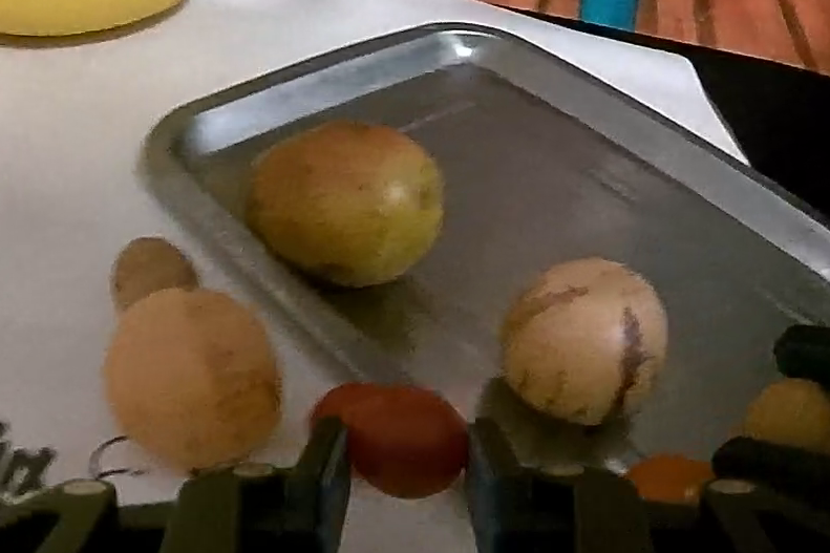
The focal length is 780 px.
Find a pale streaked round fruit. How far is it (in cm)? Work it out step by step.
Pixel: (584, 341)
Endpoints: (550, 418), (618, 262)
Size in the image = sqrt((618 - 550)**2 + (418 - 262)**2) = 170 px
True size ~ 4.7 cm
Depth = focal length * true size / size in the image = 780 * 4.7 / 170 = 21.6 cm
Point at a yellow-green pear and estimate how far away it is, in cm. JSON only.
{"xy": [345, 201], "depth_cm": 22.3}
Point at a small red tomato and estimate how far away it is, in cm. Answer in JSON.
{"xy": [398, 438], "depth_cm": 14.9}
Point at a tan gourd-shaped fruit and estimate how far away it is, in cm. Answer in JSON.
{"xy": [191, 378], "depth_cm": 17.3}
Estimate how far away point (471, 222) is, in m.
0.289
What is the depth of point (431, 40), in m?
0.377
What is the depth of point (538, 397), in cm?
20.8
